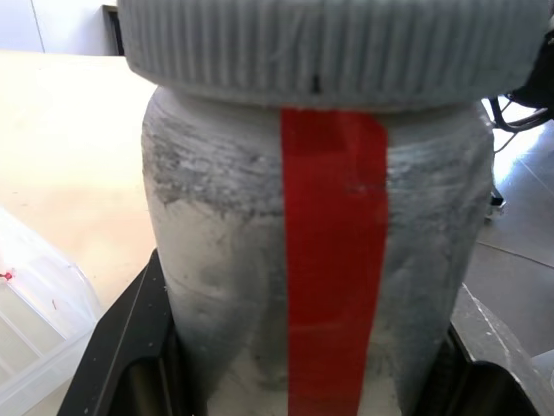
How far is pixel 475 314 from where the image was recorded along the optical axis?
2.57 inches

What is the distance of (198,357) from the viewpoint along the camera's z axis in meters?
0.060

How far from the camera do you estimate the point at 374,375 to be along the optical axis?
0.188 feet

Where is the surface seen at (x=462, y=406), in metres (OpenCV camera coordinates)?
(0.029, 0.031, 0.061)

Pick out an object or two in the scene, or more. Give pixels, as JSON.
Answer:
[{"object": "jar", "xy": [319, 305]}]

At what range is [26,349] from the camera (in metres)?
0.180

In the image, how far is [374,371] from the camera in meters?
0.057

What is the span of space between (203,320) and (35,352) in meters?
0.169

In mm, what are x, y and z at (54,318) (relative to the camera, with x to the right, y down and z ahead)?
(-114, 57, 194)

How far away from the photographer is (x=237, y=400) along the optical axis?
2.38 inches

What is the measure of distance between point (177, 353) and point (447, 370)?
0.042 m

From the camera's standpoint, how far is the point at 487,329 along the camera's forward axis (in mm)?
63

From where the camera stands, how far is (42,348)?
0.182 meters

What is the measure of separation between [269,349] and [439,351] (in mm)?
27

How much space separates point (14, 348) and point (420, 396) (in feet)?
0.628
